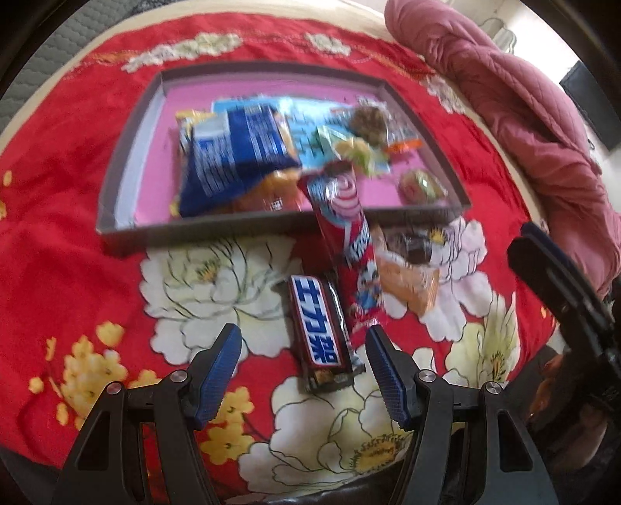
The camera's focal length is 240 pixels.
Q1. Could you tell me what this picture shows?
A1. A robot gripper is over a red floral cloth on which wrapped snacks lie in and beside a shallow grey box with a pink inside.

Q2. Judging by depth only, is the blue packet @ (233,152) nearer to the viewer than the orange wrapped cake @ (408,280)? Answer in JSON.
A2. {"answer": true}

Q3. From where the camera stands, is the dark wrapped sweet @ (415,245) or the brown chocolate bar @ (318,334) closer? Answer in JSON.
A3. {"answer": "brown chocolate bar"}

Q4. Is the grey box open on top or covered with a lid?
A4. It is open on top.

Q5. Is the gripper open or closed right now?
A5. The gripper is open.

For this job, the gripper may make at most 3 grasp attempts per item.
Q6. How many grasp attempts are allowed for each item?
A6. At most 3 attempts.

